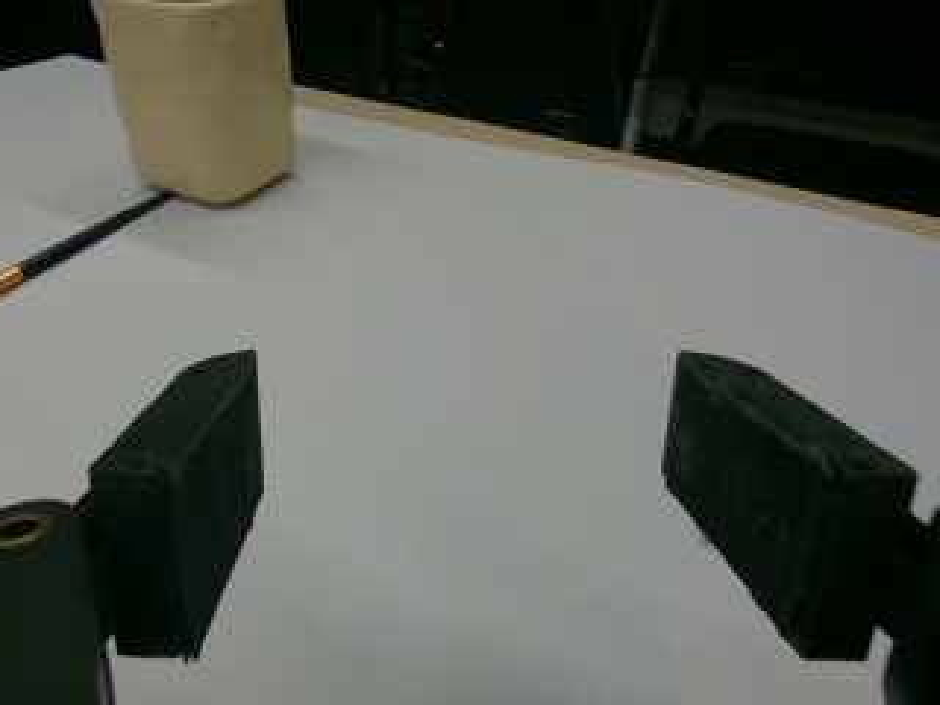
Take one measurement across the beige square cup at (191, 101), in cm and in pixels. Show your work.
Physical size ≈ 9.7 cm
Endpoints: (118, 101), (292, 101)
Apparent size = 292 - 118 = 174 px
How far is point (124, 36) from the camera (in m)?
0.33
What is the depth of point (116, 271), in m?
0.32
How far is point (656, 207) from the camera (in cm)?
39.8
